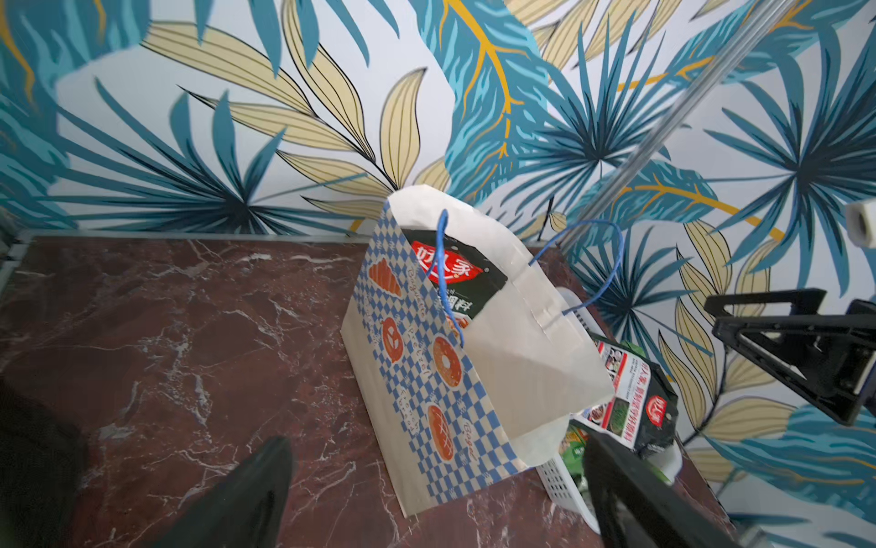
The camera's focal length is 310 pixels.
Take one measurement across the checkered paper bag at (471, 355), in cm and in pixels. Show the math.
True span ≈ 30.9 cm
Edge pixels: (409, 188), (516, 472)
Span in pixels = √((516 − 409)² + (472 − 188)²) = 303 px
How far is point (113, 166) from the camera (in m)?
0.441
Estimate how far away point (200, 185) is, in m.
0.503
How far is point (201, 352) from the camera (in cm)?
44.0
